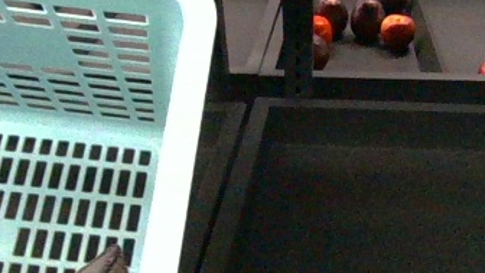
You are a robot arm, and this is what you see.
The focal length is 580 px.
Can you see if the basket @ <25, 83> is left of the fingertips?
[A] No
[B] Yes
B
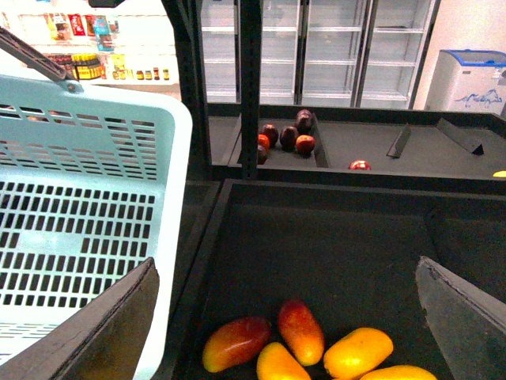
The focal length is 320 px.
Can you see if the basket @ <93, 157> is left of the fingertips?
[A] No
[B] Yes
B
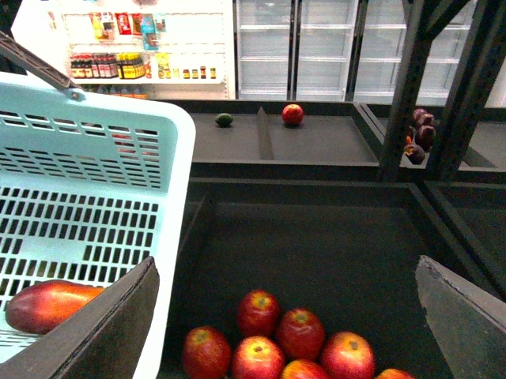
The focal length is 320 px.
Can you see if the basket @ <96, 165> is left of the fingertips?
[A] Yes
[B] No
A
